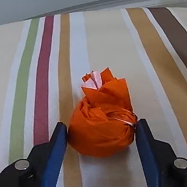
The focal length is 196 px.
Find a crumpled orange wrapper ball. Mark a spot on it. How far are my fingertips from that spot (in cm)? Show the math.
Where the fingertips would meet: at (100, 129), depth ≈ 13.1 cm
Crumpled orange wrapper ball: at (103, 119), depth ≈ 11.0 cm
Ahead = object depth − fingertip depth = 11.0 − 13.1 = -2.1 cm
Right of the fingertips ≈ 0.2 cm
Down from the fingertips ≈ -1.1 cm
Total distance = √(ahead² + right² + down²) = √((-2.1)² + 0.2² + (-1.1)²) = 2.4 cm
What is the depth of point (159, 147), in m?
0.09
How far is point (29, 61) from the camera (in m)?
0.19
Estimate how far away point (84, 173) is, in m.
0.12
